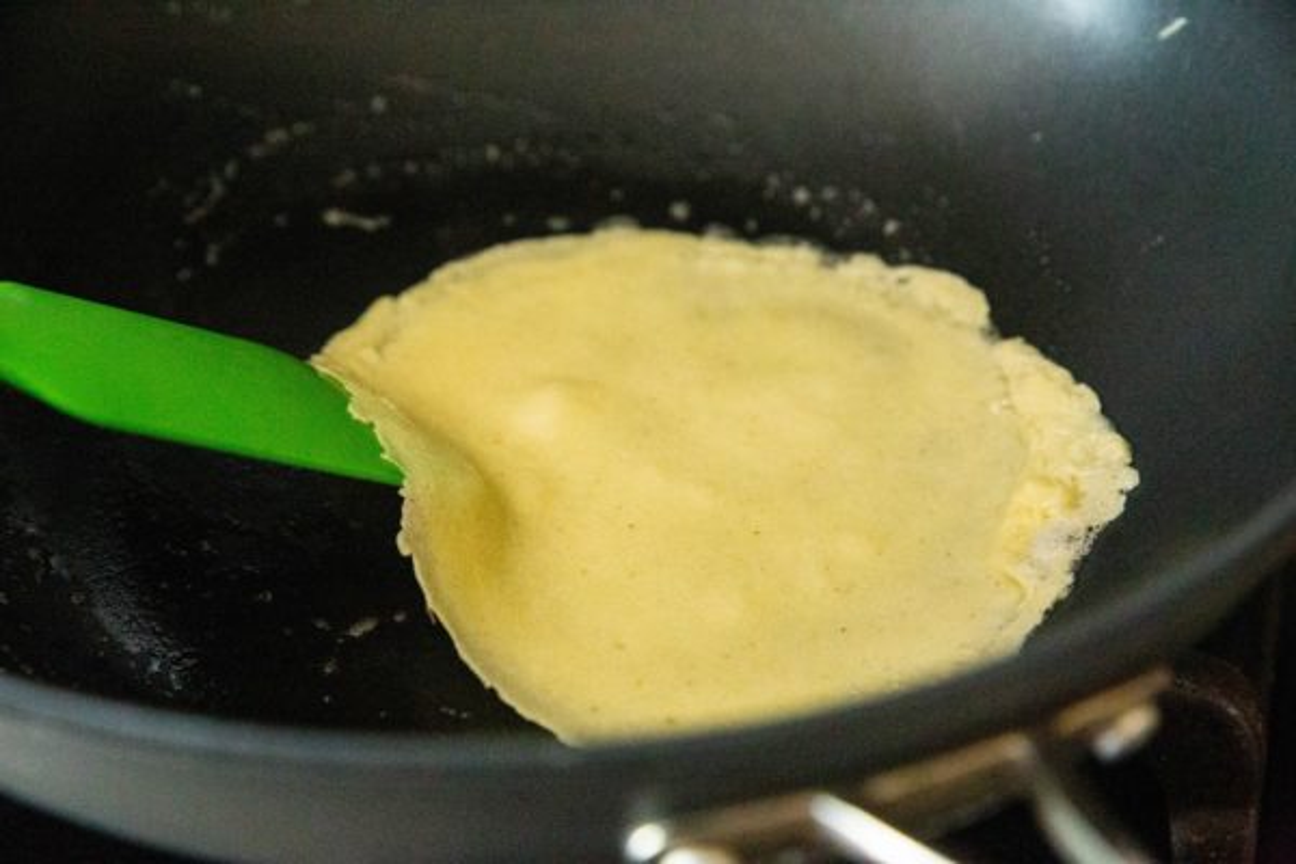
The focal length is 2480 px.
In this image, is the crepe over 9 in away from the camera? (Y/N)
Y
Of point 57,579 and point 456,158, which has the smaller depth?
point 57,579
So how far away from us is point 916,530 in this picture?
19.2 in
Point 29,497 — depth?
19.5 in
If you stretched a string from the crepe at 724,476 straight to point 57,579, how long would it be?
5.2 in
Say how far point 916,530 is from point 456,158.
5.9 in
